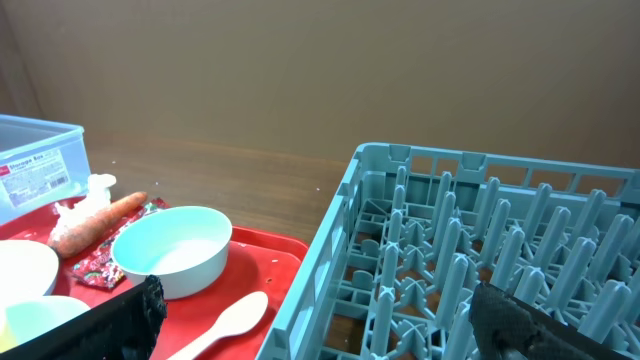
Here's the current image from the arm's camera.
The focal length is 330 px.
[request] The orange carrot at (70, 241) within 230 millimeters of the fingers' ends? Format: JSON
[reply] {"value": false}
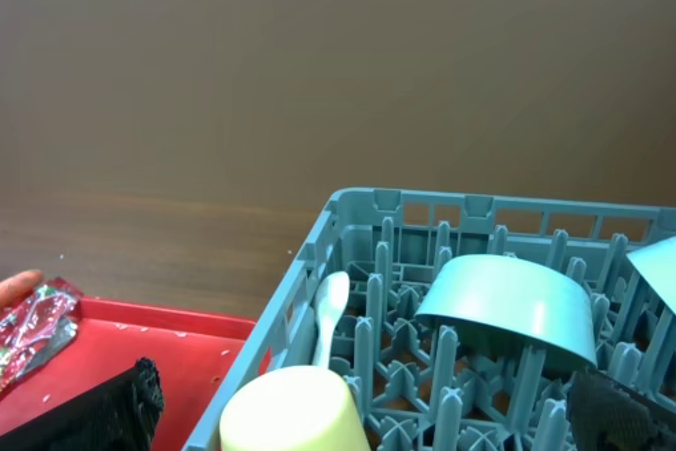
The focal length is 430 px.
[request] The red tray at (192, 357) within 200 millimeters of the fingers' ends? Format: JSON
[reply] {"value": false}
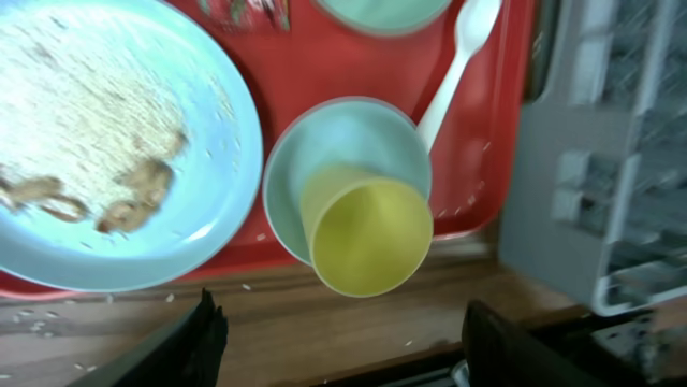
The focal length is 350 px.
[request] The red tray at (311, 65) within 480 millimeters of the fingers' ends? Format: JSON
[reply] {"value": true}
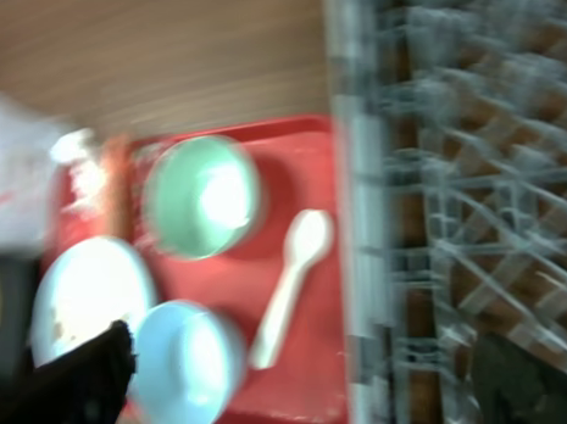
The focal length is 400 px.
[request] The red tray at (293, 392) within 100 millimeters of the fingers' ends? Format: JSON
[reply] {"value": false}
